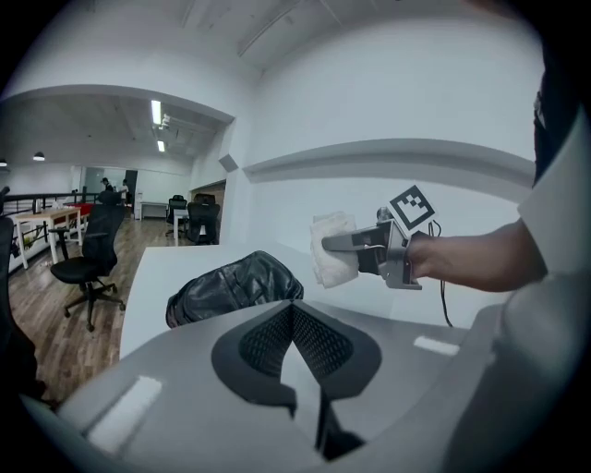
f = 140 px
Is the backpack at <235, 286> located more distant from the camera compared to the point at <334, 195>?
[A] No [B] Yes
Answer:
[A]
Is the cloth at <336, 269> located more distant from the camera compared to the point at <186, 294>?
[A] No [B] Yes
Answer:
[A]
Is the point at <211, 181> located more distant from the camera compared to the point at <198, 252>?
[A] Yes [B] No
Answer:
[A]
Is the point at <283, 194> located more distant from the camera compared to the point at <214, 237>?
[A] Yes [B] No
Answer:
[B]
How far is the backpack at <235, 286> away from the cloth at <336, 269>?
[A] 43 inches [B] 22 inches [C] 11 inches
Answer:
[C]
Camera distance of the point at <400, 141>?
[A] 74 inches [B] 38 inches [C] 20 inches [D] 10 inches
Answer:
[C]
